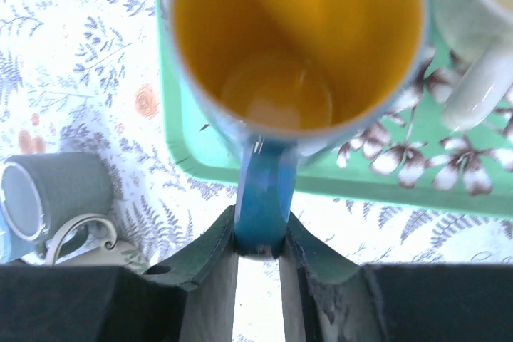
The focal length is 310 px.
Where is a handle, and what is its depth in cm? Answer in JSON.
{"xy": [268, 169], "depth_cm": 10.4}
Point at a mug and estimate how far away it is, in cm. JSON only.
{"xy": [499, 32], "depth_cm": 12.5}
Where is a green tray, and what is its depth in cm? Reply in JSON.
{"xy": [501, 156], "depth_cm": 19.2}
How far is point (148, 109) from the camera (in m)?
0.335
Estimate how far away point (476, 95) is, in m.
0.134
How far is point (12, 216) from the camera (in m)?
0.355
